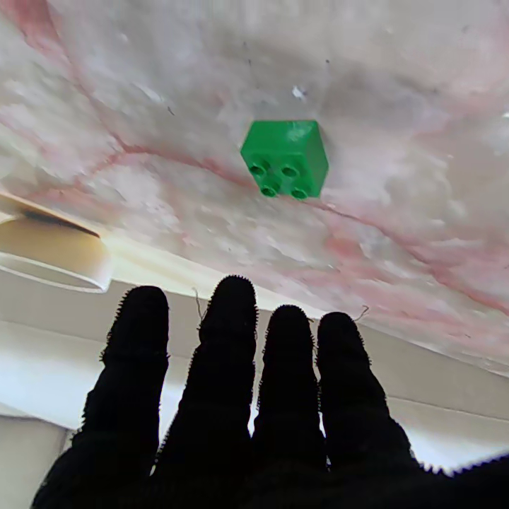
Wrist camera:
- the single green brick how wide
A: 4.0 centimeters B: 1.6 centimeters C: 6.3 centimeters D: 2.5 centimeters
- A: 4.0 centimeters
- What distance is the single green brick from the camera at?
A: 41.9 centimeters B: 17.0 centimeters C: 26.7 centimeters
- B: 17.0 centimeters
